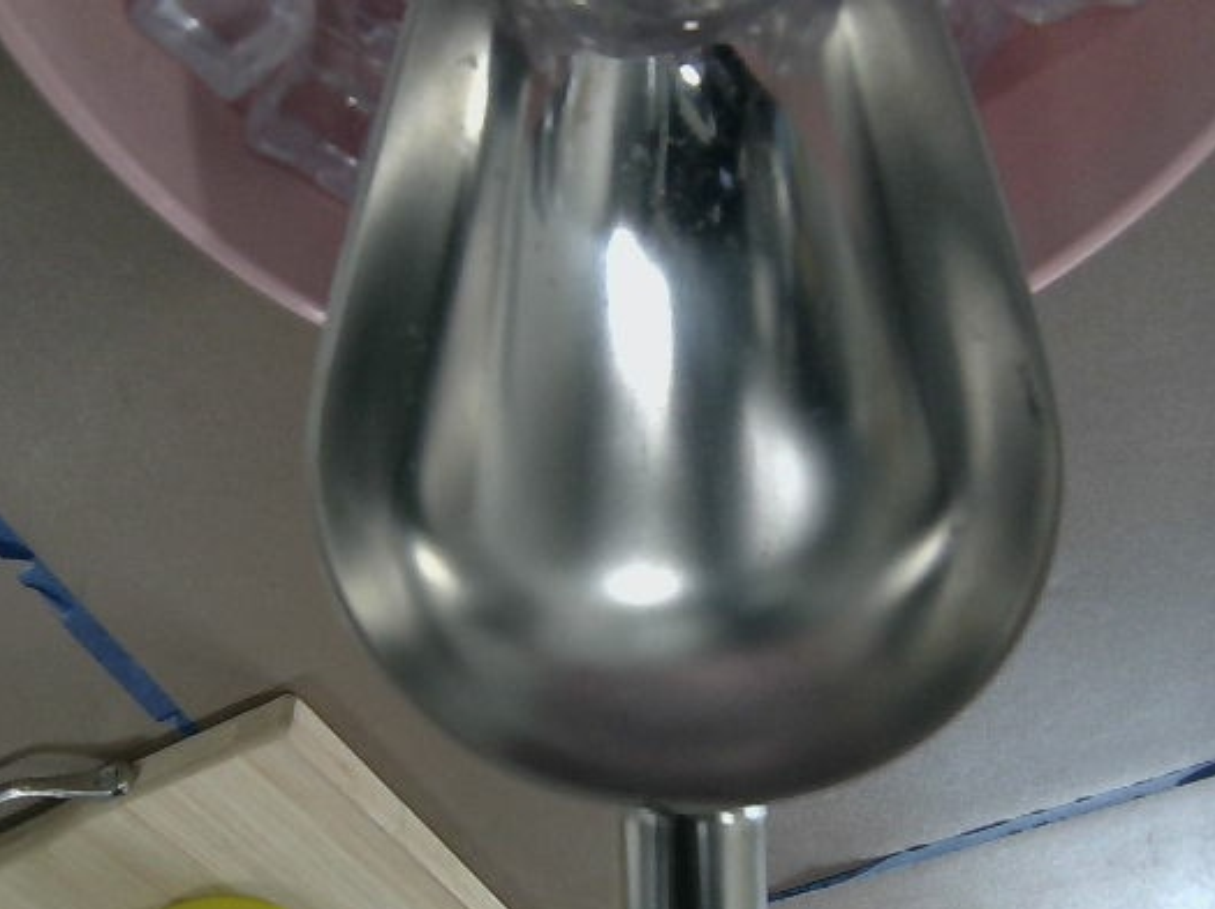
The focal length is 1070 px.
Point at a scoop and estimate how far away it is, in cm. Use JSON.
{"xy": [683, 442], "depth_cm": 9.8}
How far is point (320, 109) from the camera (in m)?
0.183
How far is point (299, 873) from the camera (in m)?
0.382
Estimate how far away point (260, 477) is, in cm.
29.8
